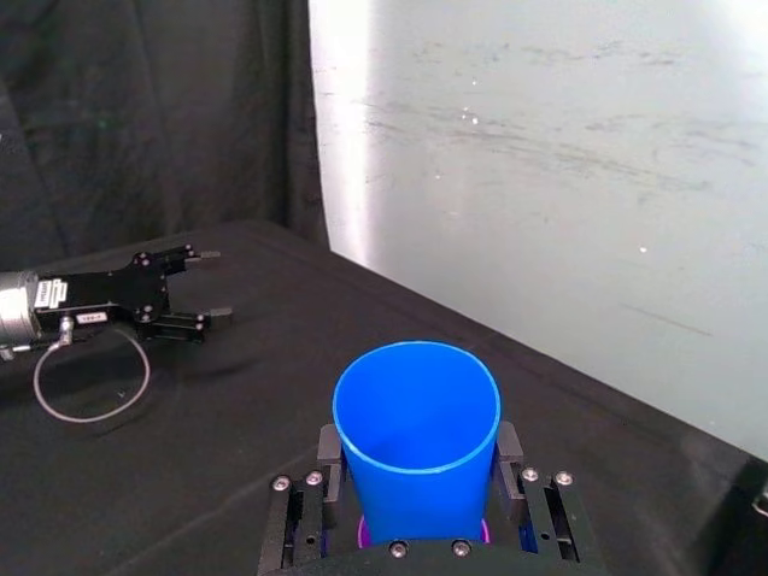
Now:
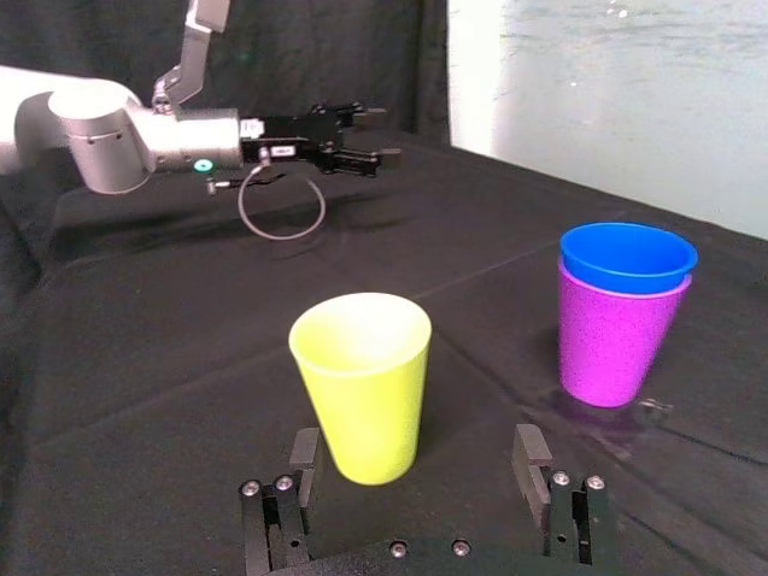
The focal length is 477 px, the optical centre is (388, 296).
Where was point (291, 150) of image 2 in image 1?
[102, 315]
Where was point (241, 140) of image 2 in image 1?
[36, 312]
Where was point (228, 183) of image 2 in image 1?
[28, 347]
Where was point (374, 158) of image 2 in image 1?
[200, 323]
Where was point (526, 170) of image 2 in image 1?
[388, 281]
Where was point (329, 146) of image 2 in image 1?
[147, 313]
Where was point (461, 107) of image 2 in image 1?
[336, 185]
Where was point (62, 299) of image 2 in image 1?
out of view
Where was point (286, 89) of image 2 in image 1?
[135, 184]
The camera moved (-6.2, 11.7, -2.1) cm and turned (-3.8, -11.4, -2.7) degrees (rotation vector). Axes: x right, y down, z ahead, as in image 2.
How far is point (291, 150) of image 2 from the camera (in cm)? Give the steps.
In image 1: (102, 315)
Lens distortion: small
Corrected for the turn = (102, 315) rotated by (3.8, 11.4, 2.7) degrees = (219, 273)
Shift in y = 273 − 150 = 123 px
Pixels from centre = 273 − 296 = -23 px
Depth = (focal length × move down − pixels from centre × move ahead) / shift = (477 × 11.7 − (-23) × (-2.1)) / 123 = (5580.9 − 48.3) / 123 = 5532.6 / 123 = 45.0 cm
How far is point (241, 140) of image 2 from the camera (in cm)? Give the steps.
In image 1: (36, 312)
Lens distortion: small
Corrected for the turn = (36, 312) rotated by (3.8, 11.4, 2.7) degrees = (165, 268)
Shift in y = 268 − 140 = 128 px
Pixels from centre = 268 − 296 = -28 px
Depth = (focal length × move down − pixels from centre × move ahead) / shift = (477 × 11.7 − (-28) × (-2.1)) / 128 = (5580.9 − 58.8) / 128 = 5522.1 / 128 = 43.1 cm
